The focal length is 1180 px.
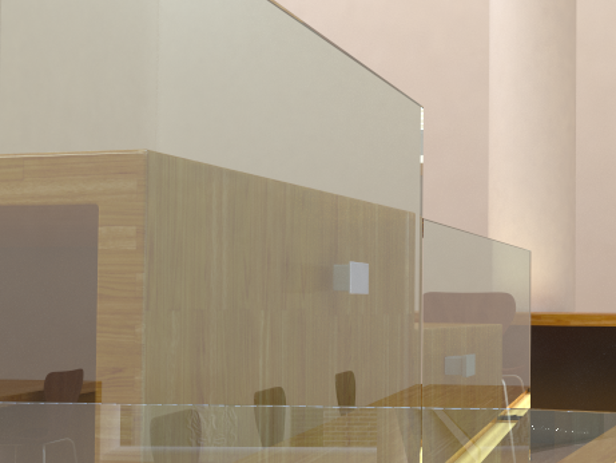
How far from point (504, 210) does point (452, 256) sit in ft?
12.2

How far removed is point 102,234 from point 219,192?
0.69 ft

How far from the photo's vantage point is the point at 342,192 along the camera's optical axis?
4.56 feet

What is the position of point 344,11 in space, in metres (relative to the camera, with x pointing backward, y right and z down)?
(-7.88, 0.24, -1.45)

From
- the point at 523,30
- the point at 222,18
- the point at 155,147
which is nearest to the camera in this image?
the point at 155,147

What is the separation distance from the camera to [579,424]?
2.70m

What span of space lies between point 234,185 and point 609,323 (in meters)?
3.74

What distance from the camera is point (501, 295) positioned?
94.9 inches

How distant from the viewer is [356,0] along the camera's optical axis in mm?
7849

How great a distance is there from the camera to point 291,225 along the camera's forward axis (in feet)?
4.02

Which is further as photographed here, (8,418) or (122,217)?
(122,217)

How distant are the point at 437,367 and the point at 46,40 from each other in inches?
46.5

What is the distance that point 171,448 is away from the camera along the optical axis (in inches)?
37.5

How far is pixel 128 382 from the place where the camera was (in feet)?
2.91

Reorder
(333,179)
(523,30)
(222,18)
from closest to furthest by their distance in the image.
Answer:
(222,18), (333,179), (523,30)

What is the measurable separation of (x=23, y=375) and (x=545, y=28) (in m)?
5.11

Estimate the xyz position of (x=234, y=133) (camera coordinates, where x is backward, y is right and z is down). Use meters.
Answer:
(-1.08, -0.06, -0.09)

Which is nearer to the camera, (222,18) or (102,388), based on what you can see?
(102,388)

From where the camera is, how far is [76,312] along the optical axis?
82 cm

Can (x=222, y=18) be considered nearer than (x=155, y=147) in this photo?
No

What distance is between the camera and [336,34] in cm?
789

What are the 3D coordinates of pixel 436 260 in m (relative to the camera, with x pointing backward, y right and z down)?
(-1.85, 0.20, 0.05)

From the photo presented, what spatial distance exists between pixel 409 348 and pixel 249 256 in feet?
2.06
